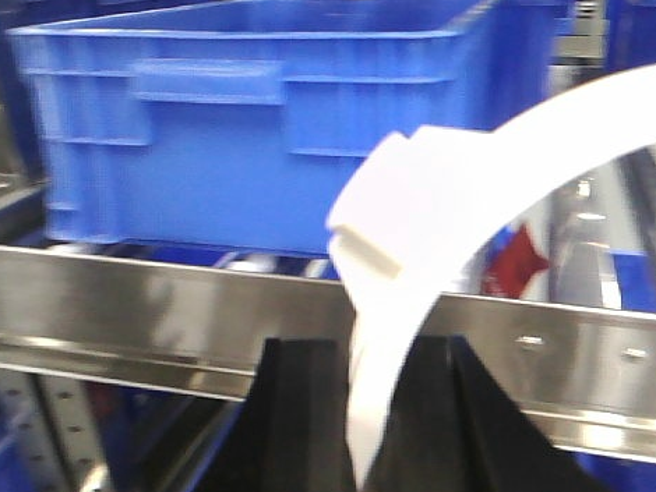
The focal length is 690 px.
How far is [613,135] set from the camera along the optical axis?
0.320ft

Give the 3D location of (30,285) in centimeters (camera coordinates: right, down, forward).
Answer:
(-22.3, 2.9, 53.5)

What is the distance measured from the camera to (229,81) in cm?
44.6

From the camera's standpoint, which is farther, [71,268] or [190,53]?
[71,268]

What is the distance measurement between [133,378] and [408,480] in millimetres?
465

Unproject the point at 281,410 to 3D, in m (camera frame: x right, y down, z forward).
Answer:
(-0.006, 0.023, 0.098)

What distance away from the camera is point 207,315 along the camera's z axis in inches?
20.41

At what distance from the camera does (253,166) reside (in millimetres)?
499

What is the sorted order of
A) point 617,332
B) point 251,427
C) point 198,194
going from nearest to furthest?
point 251,427
point 617,332
point 198,194

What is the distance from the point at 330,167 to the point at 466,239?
379 mm

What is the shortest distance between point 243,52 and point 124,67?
0.08 metres

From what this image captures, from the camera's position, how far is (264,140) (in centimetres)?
48.0

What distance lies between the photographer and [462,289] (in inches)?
18.92

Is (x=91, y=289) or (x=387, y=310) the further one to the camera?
(x=91, y=289)

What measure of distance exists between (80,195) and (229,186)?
128 millimetres

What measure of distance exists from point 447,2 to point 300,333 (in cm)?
51.2

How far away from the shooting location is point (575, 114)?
10.1 cm

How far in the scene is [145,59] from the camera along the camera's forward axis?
464mm

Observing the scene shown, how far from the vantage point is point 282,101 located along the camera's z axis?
449 mm

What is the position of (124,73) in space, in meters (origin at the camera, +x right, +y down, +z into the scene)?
(-0.138, -0.118, 0.469)

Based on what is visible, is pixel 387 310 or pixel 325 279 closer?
pixel 387 310

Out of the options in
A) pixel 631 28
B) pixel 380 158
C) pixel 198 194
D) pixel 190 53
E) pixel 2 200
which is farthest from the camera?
pixel 631 28
